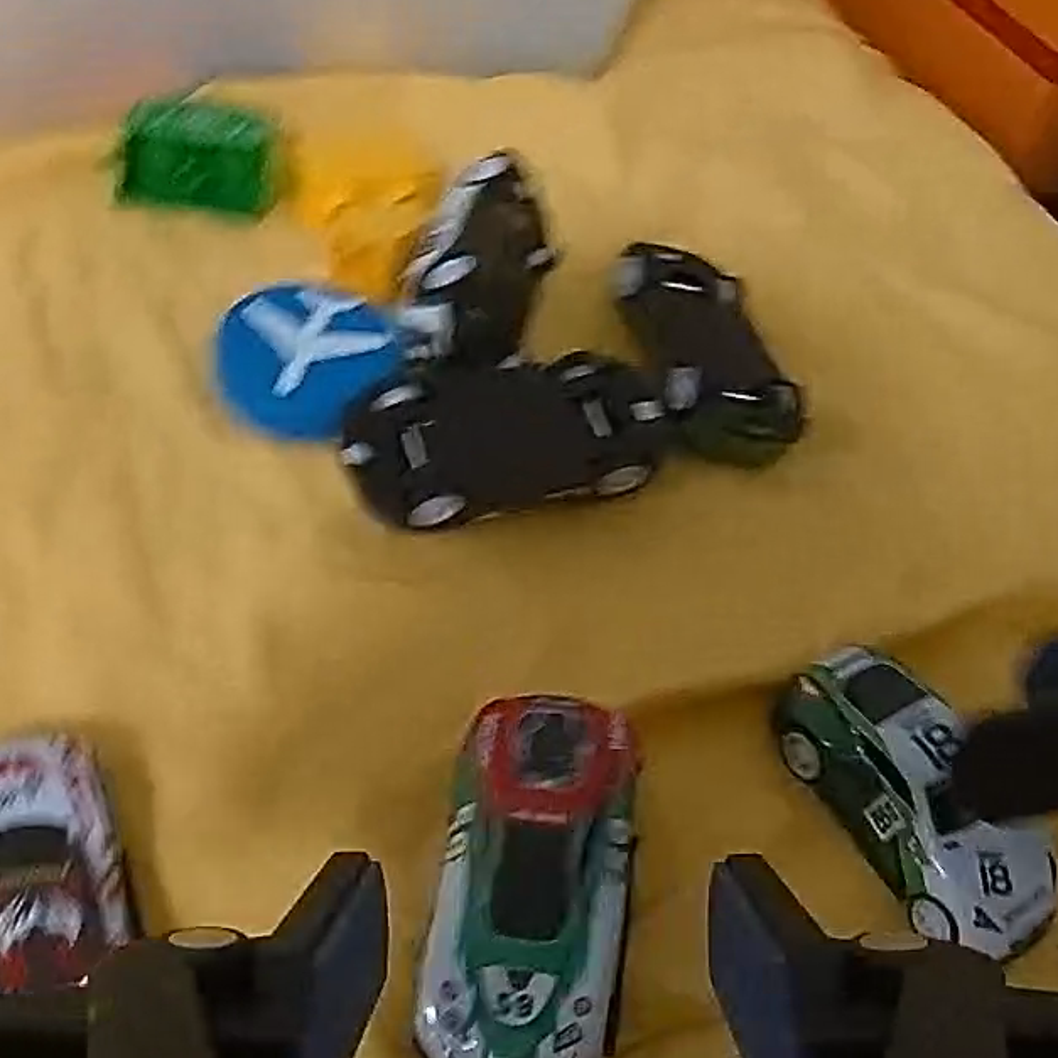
Query: To hide the blue disc, which half of the photo should you cover, the right or left?
(1) left (2) right
Result: 1
Query: Someone sharing the camera's viewpoint is told to glance toward the blue disc. With 12 o'clock straight ahead, should they glance nearer 9 o'clock or 3 o'clock?
(1) 3 o'clock (2) 9 o'clock
Result: 2
